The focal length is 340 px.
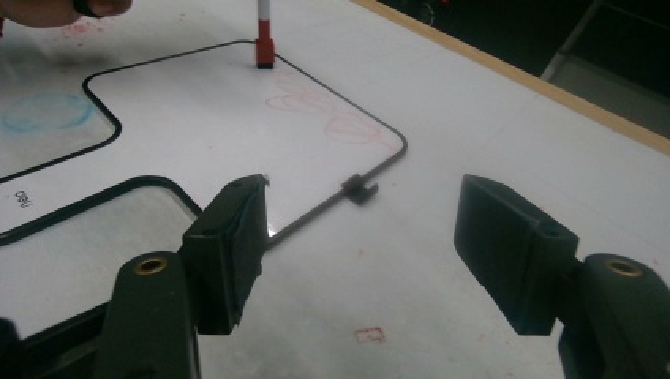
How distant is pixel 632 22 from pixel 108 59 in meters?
1.61

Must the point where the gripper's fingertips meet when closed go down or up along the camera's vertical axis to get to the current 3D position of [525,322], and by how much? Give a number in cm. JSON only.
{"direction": "down", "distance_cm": 2.3}

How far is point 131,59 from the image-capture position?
29.0 cm

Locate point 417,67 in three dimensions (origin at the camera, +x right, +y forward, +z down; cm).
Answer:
(9.0, 37.0, -13.2)

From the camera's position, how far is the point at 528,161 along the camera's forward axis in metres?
0.28

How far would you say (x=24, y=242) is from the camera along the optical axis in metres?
0.16

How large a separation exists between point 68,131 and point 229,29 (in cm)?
20.0

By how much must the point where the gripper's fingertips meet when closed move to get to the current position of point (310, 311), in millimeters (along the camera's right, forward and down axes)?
(-20, 51, 52)

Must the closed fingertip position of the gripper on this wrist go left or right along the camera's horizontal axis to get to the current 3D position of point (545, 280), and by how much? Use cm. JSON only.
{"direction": "right", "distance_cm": 3.6}

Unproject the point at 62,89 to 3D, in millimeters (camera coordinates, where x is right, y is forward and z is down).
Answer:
(-197, 247, -73)

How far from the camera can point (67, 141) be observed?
0.21m

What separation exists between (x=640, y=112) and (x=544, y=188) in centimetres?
144.6

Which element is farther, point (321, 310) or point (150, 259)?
point (321, 310)

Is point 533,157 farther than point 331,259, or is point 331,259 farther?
point 533,157

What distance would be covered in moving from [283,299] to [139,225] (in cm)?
8.6

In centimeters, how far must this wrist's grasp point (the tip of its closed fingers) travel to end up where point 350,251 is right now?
8.3

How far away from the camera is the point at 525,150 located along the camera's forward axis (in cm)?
29.3

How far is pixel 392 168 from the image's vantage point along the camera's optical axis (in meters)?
0.25

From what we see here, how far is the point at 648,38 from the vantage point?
118.6 cm

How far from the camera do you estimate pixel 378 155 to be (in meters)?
0.25

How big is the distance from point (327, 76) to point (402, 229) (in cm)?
18.0

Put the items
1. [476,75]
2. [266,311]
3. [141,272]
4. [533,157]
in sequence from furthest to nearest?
1. [476,75]
2. [533,157]
3. [266,311]
4. [141,272]

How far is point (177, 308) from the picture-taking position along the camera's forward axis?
0.185ft

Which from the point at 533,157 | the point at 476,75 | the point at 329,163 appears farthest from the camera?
the point at 476,75

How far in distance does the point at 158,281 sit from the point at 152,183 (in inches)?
6.09

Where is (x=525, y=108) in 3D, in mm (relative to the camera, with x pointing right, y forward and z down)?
(193, 346, -82)

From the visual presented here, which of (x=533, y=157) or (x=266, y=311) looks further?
(x=533, y=157)
